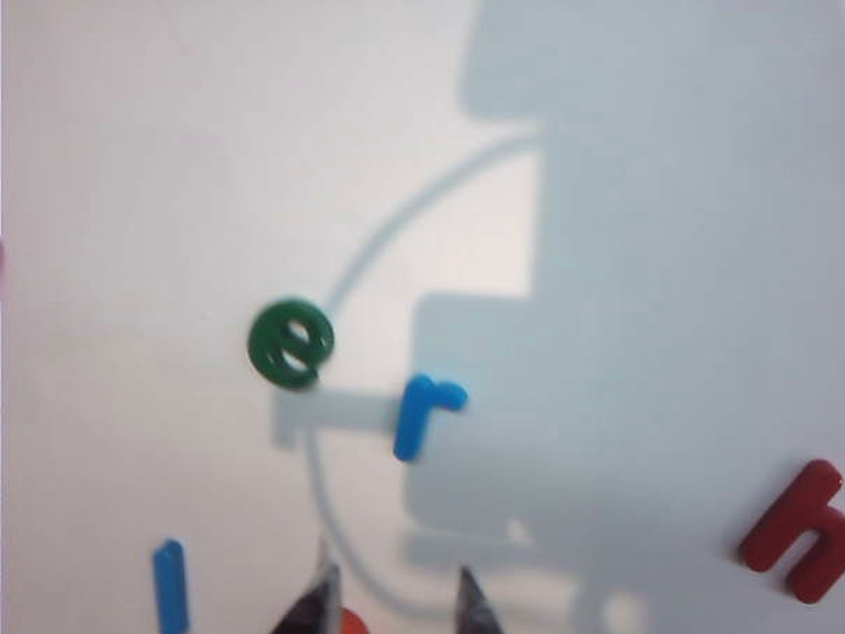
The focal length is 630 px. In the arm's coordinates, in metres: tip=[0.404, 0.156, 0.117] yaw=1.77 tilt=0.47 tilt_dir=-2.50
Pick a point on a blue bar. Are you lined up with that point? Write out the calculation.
Blue bar: pixel (169, 564)
Going straight down, the gripper lands at: (486, 435)
Offset right in the picture ≈ -0.096 m
Offset up in the picture ≈ -0.047 m
Picture right, in the arm's axes = (cos(yaw), sin(yaw)) = (cos(1.77), sin(1.77)) = (-0.198, 0.980)
Picture up, in the arm's axes = (-sin(yaw), cos(yaw)) = (-0.980, -0.198)
Move = offset right × picture right + offset up × picture up = -0.096 × (-0.198, 0.980) + (-0.047) × (-0.980, -0.198) = (0.065, -0.085) m
New position = tip + move = (0.404, 0.156) + (0.065, -0.085) = (0.469, 0.071) m
Length of the move = √(0.065² + (-0.085)²) = 0.107 m
Lined up (within 0.02 m)? 0.107 ≥ 0.02, so no
